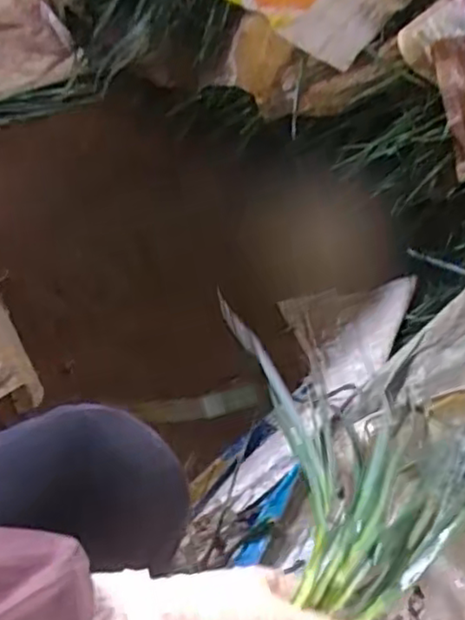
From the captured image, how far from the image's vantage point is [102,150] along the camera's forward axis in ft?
3.82

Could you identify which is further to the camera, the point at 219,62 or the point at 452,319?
the point at 219,62

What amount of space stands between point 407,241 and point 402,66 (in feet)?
0.88

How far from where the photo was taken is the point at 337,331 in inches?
38.32

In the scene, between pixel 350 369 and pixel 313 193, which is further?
pixel 313 193

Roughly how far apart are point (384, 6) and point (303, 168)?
294 millimetres

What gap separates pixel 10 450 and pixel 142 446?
3.03 inches

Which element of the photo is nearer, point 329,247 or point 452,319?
point 452,319

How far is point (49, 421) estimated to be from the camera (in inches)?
16.11

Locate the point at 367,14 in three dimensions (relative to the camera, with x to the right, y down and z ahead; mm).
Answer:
(218, -473, 1125)

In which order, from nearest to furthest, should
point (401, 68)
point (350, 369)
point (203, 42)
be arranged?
point (350, 369) → point (401, 68) → point (203, 42)

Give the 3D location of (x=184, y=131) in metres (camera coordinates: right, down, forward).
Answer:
(-0.079, -0.293, 1.150)

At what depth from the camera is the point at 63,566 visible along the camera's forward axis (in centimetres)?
30.8

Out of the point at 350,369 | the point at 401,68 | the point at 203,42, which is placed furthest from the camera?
the point at 203,42

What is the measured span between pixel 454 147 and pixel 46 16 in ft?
2.31

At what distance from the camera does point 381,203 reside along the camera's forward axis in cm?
105.5

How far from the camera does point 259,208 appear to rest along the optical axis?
115.9cm

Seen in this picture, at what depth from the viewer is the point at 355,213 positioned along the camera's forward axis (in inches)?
42.40

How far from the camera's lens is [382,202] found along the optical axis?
1053mm

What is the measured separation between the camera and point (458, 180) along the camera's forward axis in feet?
3.21

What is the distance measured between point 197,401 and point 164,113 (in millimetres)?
678

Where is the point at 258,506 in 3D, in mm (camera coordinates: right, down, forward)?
(27, 200, 680)

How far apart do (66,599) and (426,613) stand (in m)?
0.35
